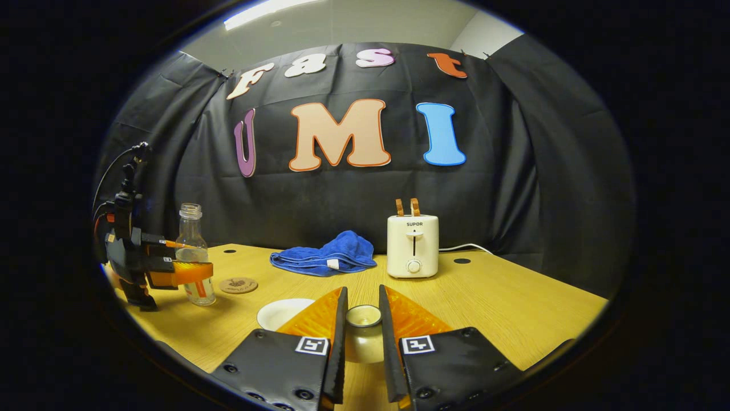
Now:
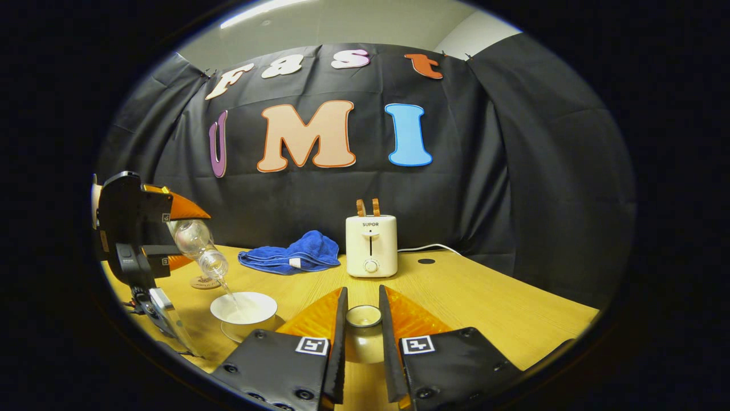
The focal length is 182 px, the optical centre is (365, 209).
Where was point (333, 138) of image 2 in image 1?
[367, 137]
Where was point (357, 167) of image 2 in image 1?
[392, 166]
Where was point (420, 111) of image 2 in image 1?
[450, 110]
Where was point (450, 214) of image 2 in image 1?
[484, 214]
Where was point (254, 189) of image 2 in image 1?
[285, 188]
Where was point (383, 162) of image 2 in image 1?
[418, 161]
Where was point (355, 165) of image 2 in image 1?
[390, 164]
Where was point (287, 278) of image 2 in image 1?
[325, 280]
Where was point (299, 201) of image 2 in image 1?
[333, 200]
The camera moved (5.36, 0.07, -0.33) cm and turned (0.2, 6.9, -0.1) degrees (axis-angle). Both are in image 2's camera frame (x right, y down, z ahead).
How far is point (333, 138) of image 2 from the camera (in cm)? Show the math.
Same point in image 1: (367, 137)
Lens distortion: too large to triangulate
Depth ≈ 65.0 cm
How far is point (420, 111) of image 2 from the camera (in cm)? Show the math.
Same point in image 1: (450, 110)
Lens distortion: too large to triangulate
Depth ≈ 65.4 cm
